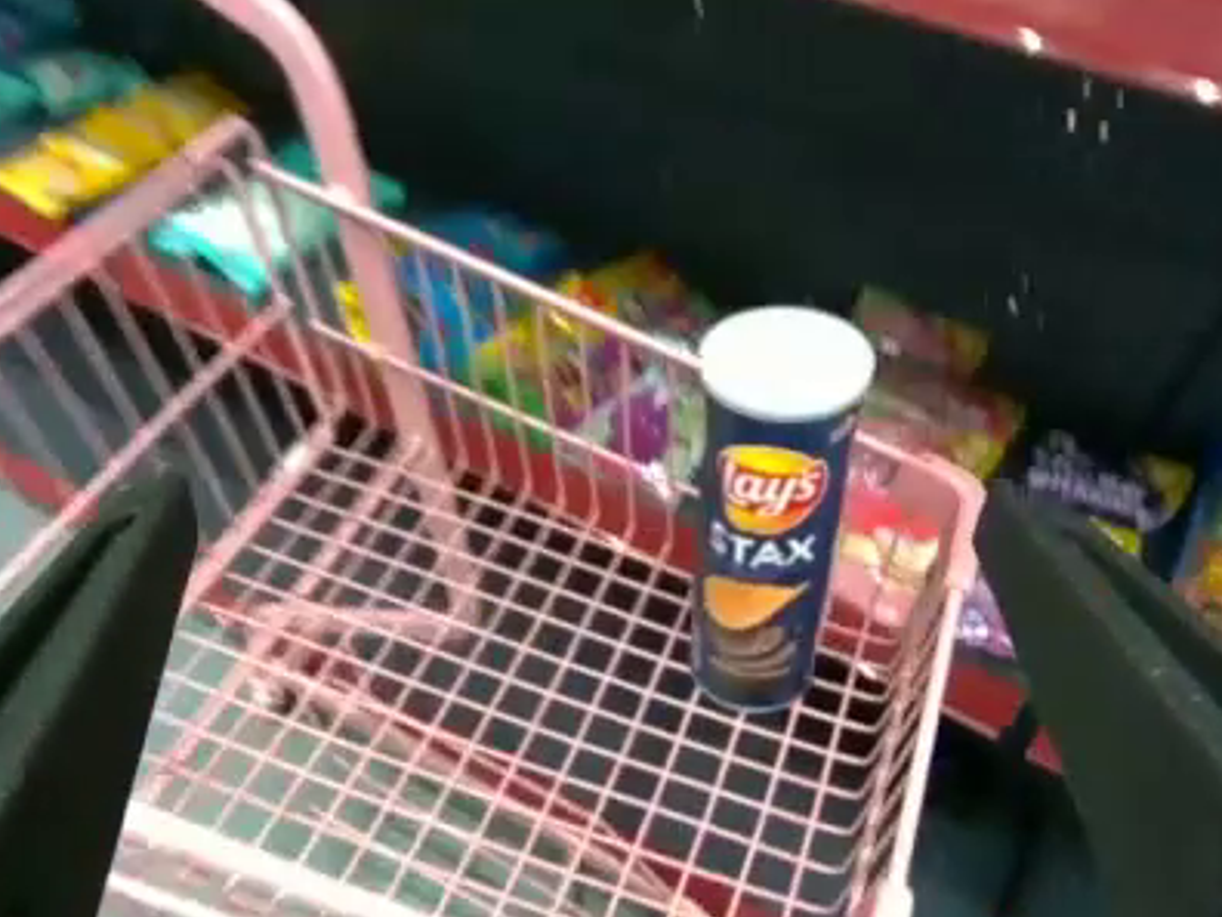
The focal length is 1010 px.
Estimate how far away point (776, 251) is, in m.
0.87
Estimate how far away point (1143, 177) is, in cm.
68.9
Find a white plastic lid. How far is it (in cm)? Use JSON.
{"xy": [788, 359], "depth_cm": 40.2}
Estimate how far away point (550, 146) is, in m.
0.92
